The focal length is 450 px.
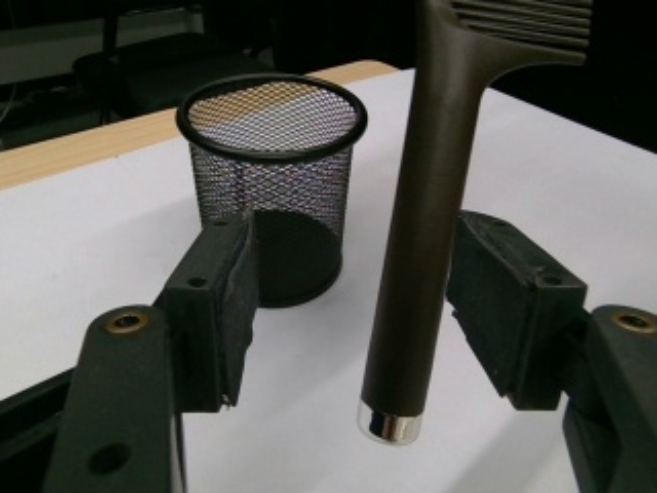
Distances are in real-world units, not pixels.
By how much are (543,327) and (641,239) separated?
30.8 centimetres

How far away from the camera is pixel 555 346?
7.7 centimetres

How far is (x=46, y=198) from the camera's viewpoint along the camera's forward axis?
0.310 meters

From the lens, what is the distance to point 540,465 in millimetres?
193

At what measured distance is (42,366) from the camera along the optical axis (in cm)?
21.2

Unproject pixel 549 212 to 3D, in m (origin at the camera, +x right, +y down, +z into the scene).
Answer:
(0.166, -0.026, 0.336)

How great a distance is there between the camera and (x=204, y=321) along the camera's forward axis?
74 millimetres

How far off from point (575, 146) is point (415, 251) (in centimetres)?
38.0

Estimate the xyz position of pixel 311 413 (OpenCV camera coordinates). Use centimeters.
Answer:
(-0.8, 7.7, 20.4)

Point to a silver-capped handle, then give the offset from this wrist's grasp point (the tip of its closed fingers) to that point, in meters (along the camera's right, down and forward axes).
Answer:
(415,237), offset (0.013, -0.004, 0.004)

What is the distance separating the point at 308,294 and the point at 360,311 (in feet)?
0.100

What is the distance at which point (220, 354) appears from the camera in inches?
3.06

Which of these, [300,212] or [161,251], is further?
[161,251]

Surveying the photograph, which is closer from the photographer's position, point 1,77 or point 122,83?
point 122,83

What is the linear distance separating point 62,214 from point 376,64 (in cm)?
44.1

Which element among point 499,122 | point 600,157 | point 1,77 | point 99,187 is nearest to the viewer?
point 99,187

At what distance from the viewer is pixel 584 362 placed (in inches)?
2.81

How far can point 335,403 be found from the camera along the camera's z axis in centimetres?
20.9
